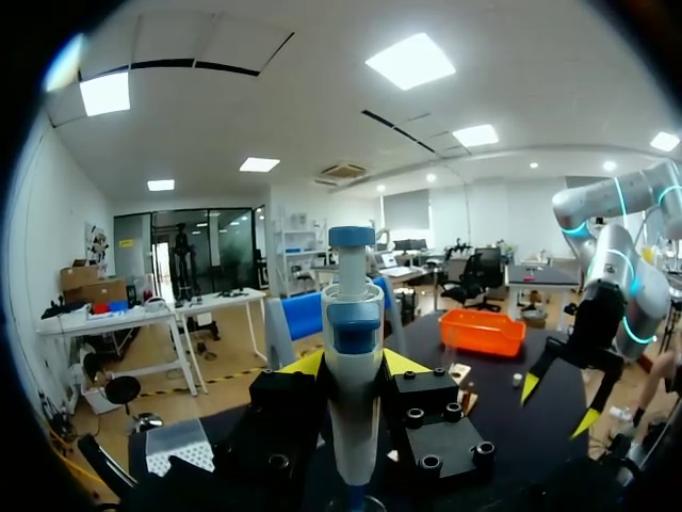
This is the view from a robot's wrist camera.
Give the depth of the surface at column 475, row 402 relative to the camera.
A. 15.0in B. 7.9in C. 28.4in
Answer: A.
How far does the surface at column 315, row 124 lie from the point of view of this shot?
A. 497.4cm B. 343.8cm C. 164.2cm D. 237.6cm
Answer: D.
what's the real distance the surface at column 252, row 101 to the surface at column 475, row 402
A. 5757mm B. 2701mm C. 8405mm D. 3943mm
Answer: B.
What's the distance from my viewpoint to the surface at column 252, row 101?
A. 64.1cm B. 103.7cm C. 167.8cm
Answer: C.
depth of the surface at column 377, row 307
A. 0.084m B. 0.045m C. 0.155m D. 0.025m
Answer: A.
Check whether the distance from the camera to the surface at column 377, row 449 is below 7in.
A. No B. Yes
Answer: A.
